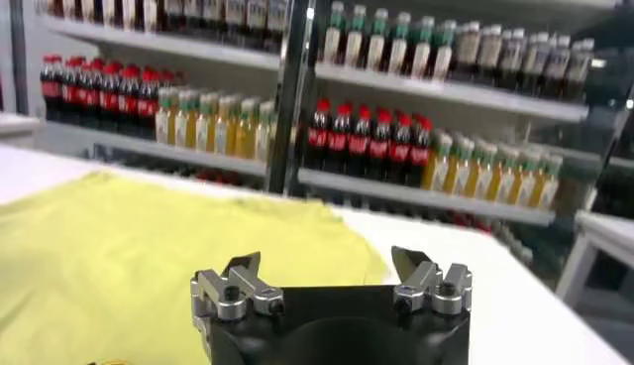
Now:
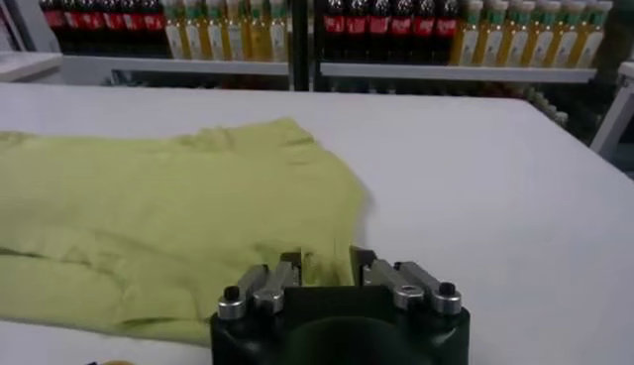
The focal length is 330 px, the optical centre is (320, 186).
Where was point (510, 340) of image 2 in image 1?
out of view
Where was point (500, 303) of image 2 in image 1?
out of view
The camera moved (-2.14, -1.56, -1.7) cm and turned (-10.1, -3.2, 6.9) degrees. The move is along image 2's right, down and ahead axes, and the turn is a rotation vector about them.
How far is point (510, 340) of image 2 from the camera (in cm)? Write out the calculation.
Same point in image 1: out of view, so can't triangulate
Depth by eye ≈ 24.3 cm
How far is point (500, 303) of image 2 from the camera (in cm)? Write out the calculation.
Same point in image 1: out of view, so can't triangulate
Depth by eye ≈ 26.9 cm
